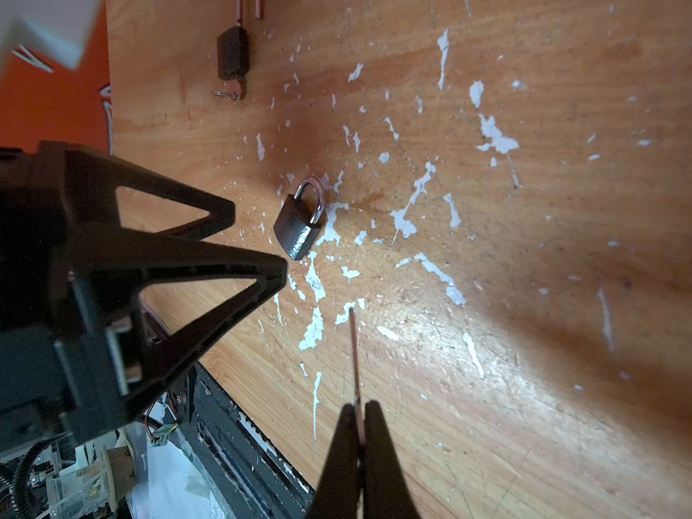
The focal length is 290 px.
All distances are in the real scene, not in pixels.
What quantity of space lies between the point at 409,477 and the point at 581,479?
85 mm

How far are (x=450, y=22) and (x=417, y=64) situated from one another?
0.065ft

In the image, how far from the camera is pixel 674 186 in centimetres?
8.3

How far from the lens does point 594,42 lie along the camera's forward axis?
0.092 metres

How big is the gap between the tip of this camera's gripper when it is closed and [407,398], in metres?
0.073

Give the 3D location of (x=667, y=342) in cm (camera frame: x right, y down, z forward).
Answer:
(10.3, 2.5, 8.8)

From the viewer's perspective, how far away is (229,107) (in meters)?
0.259

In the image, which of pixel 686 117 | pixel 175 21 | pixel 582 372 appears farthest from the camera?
pixel 175 21

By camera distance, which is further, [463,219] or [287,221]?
[287,221]

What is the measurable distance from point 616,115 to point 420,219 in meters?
0.079

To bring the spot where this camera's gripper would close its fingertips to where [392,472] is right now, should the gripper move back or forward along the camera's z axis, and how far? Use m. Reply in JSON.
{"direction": "back", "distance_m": 0.029}

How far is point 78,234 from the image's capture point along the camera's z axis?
9.1cm

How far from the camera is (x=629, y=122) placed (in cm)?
8.8

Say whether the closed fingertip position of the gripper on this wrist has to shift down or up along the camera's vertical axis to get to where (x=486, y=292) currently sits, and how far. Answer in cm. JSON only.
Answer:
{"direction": "up", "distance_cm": 3.4}

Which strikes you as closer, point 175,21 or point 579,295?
point 579,295

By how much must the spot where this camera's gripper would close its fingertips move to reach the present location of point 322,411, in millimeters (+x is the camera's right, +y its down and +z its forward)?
(-21, 53, 114)

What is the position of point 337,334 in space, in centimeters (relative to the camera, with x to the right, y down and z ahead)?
(-0.5, 4.6, 19.2)

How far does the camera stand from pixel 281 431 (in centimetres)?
24.8

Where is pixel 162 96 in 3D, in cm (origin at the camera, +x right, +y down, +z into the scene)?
(-22.2, -18.6, 36.2)

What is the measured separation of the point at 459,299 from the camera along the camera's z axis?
13.3cm

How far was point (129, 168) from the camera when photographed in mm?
154

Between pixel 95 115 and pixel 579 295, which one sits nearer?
pixel 579 295

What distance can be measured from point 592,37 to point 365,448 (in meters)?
0.141

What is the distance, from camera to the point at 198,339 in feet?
0.414

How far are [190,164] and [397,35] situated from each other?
10.51 inches

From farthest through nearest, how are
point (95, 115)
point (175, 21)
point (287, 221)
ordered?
point (95, 115)
point (175, 21)
point (287, 221)

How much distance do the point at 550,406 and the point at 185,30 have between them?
415 mm
